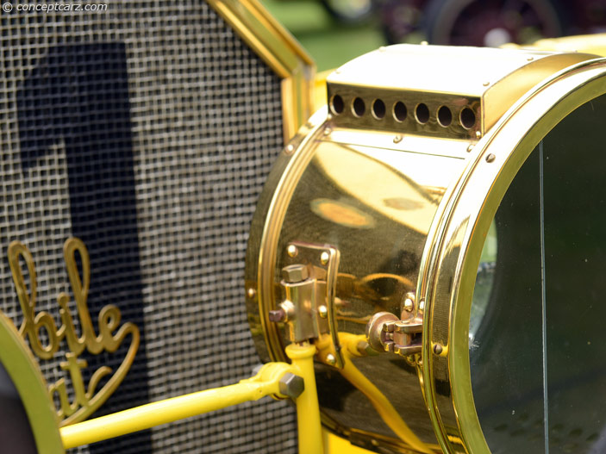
Operator: Give the depth of the brass headlamp near (x=521, y=275) relative to the camera.
Robot: 903 mm
Operator: Give the depth of the yellow pipe near (x=176, y=408) relative to the camera.
Robot: 853 mm
Operator: Give the depth of the brass lamp rim near (x=460, y=284) relative to the camera.
Robot: 826 mm
Operator: Give the depth of the surface at (x=161, y=40) relative to the camera.
Robot: 1006 mm
Operator: Give the depth of the surface at (x=148, y=277) relative to the camera.
Robot: 1027 mm
Operator: Give the depth of the surface at (x=114, y=316) relative to the camera.
Robot: 1012 mm
Operator: What's the distance to the surface at (x=563, y=171) from the camera position?
Robot: 894 mm
Operator: What is the direct line distance between the brass lamp rim near (x=460, y=284) and the yellow pipe near (x=176, y=408)?
Robot: 169 mm
